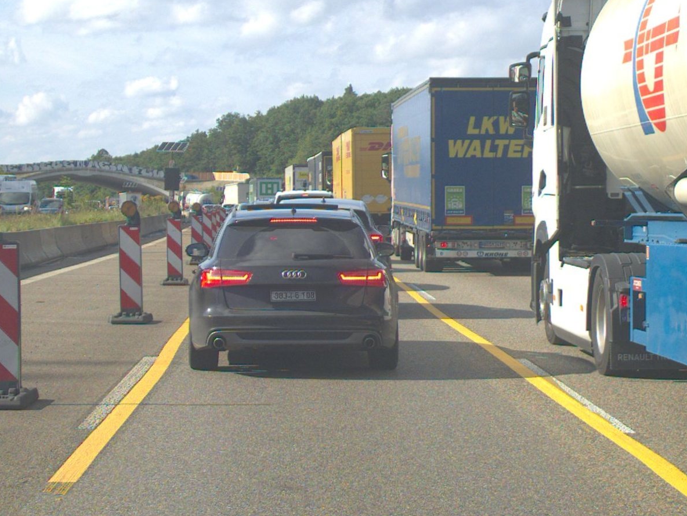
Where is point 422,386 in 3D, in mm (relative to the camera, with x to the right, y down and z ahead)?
(648, 1048, 16410)

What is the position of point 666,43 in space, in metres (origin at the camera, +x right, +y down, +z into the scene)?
(2.38, -1.56, 14.61)

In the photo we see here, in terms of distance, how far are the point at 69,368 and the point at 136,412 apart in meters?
3.75

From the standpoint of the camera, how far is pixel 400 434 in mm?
13023

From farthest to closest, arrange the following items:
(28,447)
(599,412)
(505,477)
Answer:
(599,412), (28,447), (505,477)

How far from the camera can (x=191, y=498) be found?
10.2 m

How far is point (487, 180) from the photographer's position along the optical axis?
4029cm

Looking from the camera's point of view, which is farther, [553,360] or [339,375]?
[553,360]

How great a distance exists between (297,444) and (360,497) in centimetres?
226

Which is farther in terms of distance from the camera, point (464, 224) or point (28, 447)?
point (464, 224)

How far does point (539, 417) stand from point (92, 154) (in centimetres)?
385

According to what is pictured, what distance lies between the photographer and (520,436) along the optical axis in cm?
1283

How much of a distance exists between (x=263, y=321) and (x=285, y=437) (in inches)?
157

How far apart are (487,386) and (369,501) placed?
6292mm

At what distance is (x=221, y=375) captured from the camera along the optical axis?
56.6 ft

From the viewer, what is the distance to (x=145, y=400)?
49.3 feet

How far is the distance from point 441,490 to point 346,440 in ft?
7.18

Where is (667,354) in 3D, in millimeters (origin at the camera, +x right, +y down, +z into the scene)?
(2661, 783, 16362)

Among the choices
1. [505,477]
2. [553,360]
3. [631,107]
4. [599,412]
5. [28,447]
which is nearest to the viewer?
[505,477]

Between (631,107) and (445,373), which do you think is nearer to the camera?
(631,107)

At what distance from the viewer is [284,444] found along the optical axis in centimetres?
1250

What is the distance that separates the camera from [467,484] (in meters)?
10.8

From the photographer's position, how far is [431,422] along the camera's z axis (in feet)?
44.7
